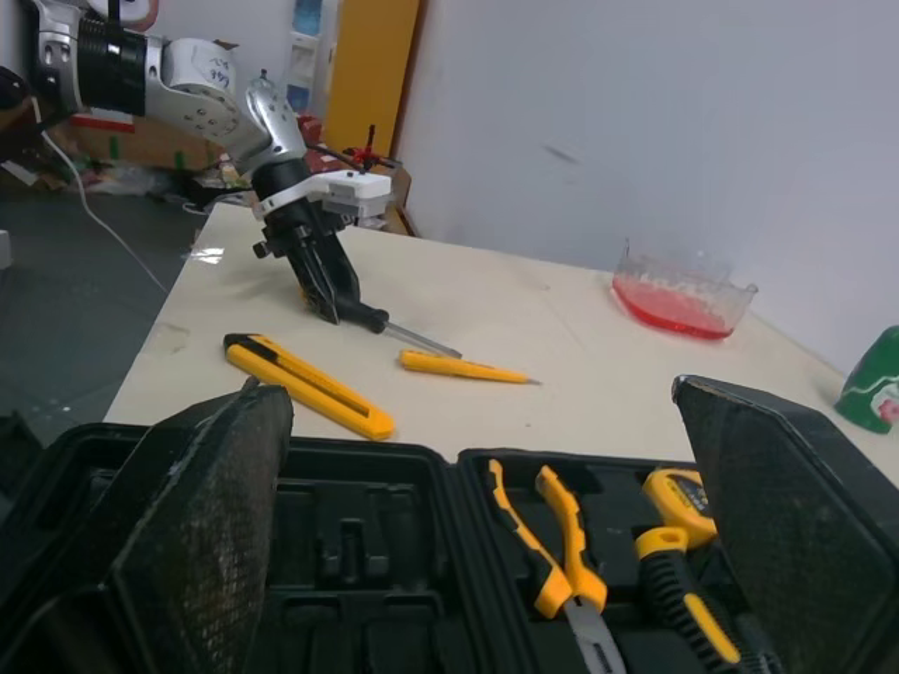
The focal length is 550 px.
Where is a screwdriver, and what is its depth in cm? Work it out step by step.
Pixel: (357, 312)
Opposite edges: (335, 303), (461, 355)
Size in the image = sqrt((461 - 335)^2 + (355 - 303)^2) = 136 px
Physical size ≈ 11.8 cm
Distance from the camera = focal length * physical size / size in the image = 550 * 11.8 / 136 = 47.7 cm
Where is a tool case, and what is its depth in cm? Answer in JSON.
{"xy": [388, 558], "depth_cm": 25.1}
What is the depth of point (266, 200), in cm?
44.7
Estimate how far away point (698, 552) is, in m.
0.300
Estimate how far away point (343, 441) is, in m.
0.299
